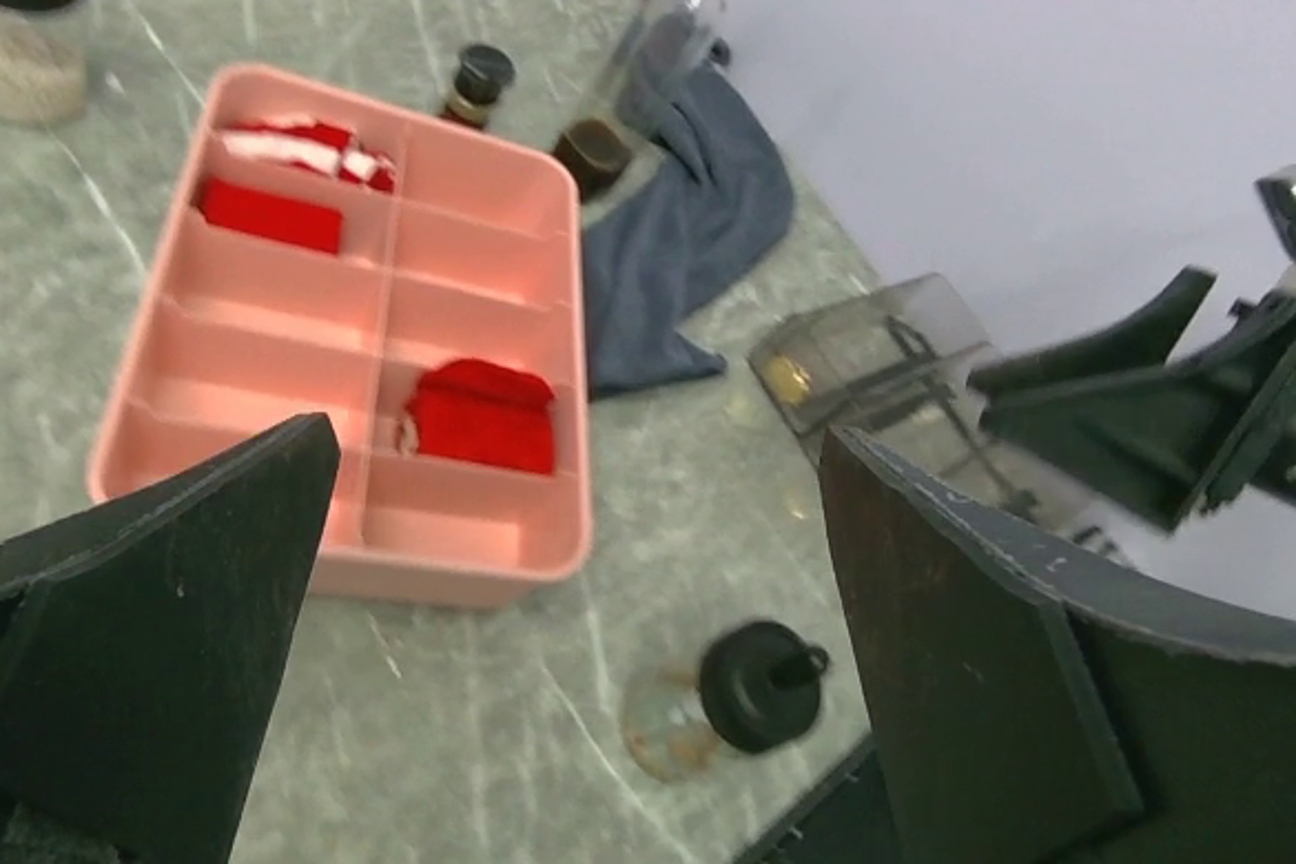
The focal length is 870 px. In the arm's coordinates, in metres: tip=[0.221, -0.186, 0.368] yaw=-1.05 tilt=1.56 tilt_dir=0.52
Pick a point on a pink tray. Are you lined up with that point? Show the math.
Pink tray: at (255, 331)
Going straight down, the gripper lands at: (255, 806)
Gap right in the picture ≈ -0.065 m
Gap up in the picture ≈ 0.206 m
Picture right, in the arm's axes = (cos(yaw), sin(yaw)) = (cos(-1.05), sin(-1.05)) = (0.498, -0.867)
Picture up, in the arm's axes = (-sin(yaw), cos(yaw)) = (0.867, 0.498)
Move = gap right · picture right + gap up · picture up = -0.065 · (0.498, -0.867) + 0.206 · (0.867, 0.498) = (0.146, 0.159) m
New position = tip + move = (0.221, -0.186) + (0.146, 0.159) = (0.367, -0.027) m
Distance to move = √(0.146² + 0.159²) = 0.216 m
Lined up (within 0.02 m)? 0.216 ≥ 0.02, so no
